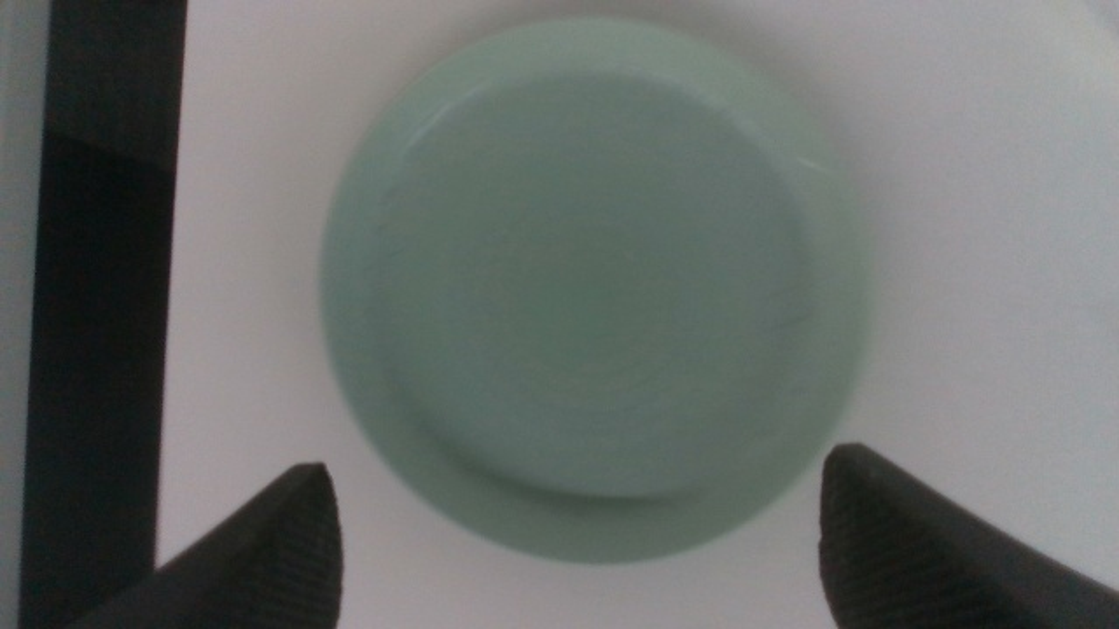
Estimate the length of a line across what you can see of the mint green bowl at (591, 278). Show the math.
Real span ≈ 19.3 cm
Edges: (322, 290), (868, 290)
Span in pixels = 868 - 322 = 546 px
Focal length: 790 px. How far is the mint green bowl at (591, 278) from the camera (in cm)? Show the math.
Distance from the camera = focal length · real span / span in pixels = 790 · 19.3 / 546 = 27.9 cm
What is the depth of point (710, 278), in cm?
28.1
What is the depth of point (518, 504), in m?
0.279
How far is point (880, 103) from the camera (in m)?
0.283
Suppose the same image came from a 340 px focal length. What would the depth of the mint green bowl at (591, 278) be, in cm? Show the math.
Distance from the camera = focal length · real span / span in pixels = 340 · 19.3 / 546 = 12.0 cm
